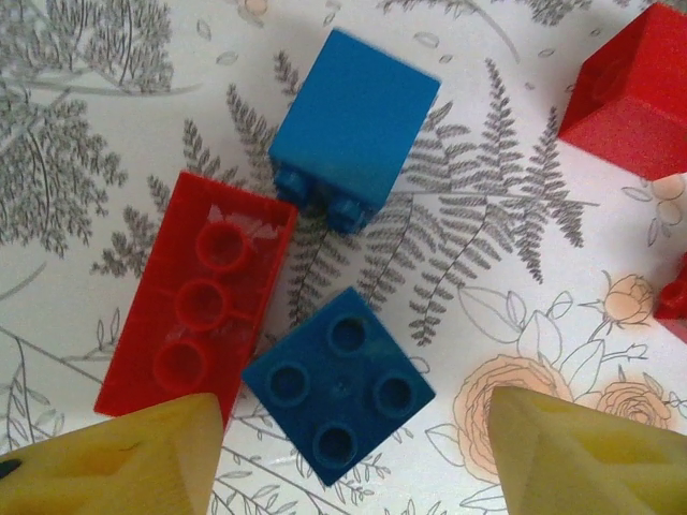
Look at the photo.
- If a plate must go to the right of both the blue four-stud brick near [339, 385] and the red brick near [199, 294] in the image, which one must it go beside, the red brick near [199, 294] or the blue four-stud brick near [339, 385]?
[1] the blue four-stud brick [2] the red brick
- 1
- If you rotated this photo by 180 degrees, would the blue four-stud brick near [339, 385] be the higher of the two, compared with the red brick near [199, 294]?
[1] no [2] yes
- 2
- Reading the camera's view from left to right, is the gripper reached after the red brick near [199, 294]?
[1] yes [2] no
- 1
